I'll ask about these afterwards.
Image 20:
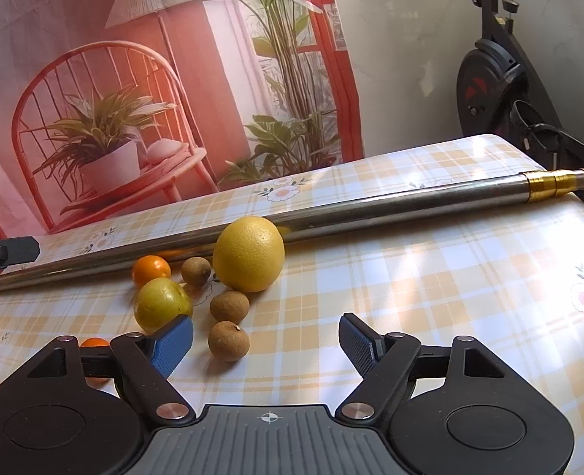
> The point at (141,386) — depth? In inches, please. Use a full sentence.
From the viewpoint of this photo, the point at (141,386) is 2.4 inches away.
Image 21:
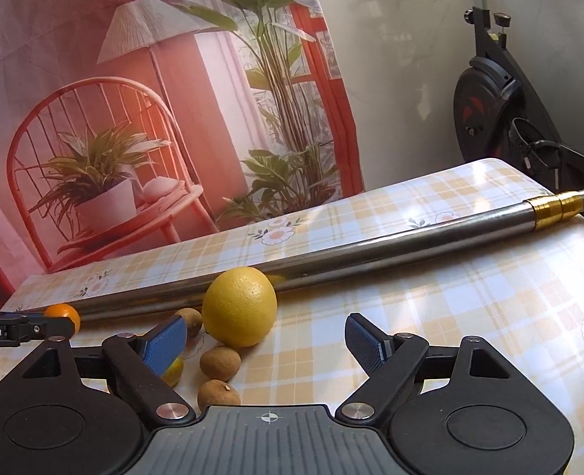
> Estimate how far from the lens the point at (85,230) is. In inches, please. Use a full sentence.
The point at (85,230) appears at a camera distance of 23.1 inches.
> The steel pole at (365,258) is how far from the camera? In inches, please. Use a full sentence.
The distance from the camera to the steel pole at (365,258) is 9.8 inches.
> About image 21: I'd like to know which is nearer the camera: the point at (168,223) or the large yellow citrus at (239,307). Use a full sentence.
Weighing the point at (168,223) against the large yellow citrus at (239,307) for camera distance, the nearer is the large yellow citrus at (239,307).
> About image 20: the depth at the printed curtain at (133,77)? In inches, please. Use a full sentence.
As far as I can tell, the printed curtain at (133,77) is 21.2 inches from the camera.
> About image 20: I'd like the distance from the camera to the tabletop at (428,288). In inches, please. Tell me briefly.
The depth at the tabletop at (428,288) is 8.3 inches.
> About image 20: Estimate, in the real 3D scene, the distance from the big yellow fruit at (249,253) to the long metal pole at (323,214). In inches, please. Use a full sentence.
The Euclidean distance from the big yellow fruit at (249,253) to the long metal pole at (323,214) measures 3.1 inches.
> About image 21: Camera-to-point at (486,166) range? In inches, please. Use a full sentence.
Looking through the camera, the point at (486,166) is about 14.2 inches away.
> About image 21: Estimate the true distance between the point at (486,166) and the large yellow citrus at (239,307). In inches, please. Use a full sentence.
distance from the point at (486,166) to the large yellow citrus at (239,307) is roughly 14.5 inches
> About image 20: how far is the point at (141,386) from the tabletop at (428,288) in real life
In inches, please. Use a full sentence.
The direct distance between the tabletop at (428,288) and the point at (141,386) works out to 7.9 inches.
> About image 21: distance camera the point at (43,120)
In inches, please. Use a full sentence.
From the lens, the point at (43,120) is about 17.9 inches away.
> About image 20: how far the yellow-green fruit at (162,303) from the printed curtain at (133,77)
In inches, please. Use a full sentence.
Between the yellow-green fruit at (162,303) and the printed curtain at (133,77), the distance is 22.1 inches.
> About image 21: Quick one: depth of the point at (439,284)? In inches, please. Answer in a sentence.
The distance from the camera to the point at (439,284) comes out to 8.9 inches.
